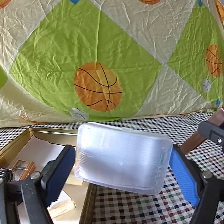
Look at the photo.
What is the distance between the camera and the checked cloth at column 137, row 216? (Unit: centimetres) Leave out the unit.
15.5
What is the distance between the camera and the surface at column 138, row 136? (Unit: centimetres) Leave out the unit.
10.6
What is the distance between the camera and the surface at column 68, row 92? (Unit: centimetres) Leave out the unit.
42.2
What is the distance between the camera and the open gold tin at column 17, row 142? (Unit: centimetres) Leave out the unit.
26.5
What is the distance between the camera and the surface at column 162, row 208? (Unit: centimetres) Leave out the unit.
16.2
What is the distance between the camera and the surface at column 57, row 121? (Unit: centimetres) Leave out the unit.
47.7
